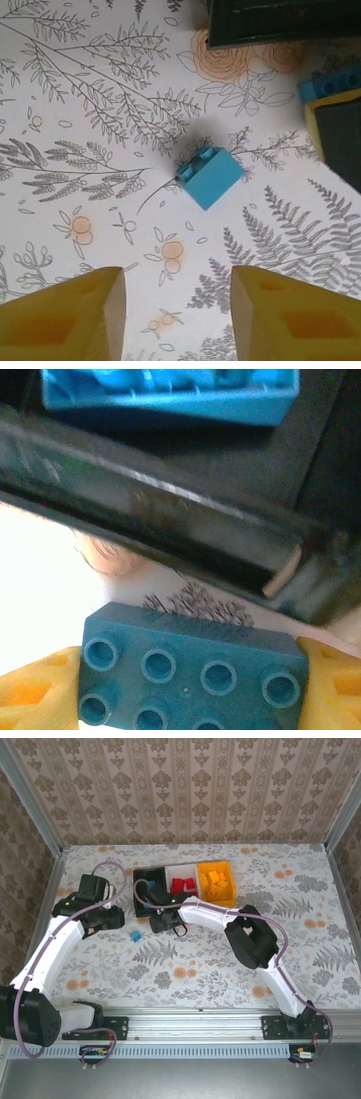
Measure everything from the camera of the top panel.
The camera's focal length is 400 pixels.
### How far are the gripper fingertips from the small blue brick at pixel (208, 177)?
12.7cm

